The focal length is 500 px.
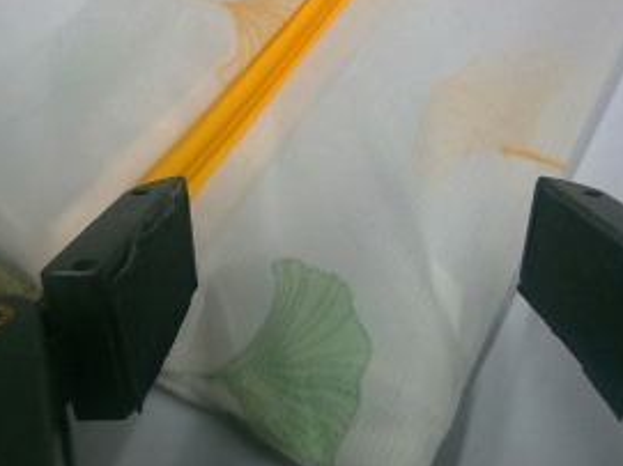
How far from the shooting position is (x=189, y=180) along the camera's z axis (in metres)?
0.130

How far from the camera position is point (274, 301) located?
11.7 cm

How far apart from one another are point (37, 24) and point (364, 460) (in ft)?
0.534

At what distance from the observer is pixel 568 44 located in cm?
14.7

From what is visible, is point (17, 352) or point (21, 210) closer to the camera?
point (17, 352)

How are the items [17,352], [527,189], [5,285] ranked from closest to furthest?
1. [17,352]
2. [5,285]
3. [527,189]

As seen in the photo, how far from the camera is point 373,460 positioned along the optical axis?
100 millimetres

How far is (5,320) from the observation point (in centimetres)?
6.6

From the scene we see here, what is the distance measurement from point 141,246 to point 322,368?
51mm

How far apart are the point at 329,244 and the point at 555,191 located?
5.3cm

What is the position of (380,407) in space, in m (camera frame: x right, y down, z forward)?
(0.015, 0.037, 0.105)

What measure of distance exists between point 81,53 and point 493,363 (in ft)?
0.482

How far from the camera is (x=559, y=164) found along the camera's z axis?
129mm

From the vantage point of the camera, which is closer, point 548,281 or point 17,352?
point 17,352

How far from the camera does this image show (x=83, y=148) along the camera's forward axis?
13.9 centimetres

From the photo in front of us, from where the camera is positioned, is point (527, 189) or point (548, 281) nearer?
point (548, 281)

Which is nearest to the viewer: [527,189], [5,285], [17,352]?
[17,352]

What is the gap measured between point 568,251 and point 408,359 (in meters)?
0.042

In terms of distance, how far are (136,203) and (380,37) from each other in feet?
0.320

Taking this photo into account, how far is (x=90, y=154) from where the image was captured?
13.8 cm

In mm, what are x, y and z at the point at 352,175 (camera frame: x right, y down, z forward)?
(11, -15, 131)

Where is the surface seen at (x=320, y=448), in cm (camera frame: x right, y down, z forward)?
(0.2, 4.4, 10.2)

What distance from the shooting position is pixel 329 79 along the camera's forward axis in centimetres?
14.6
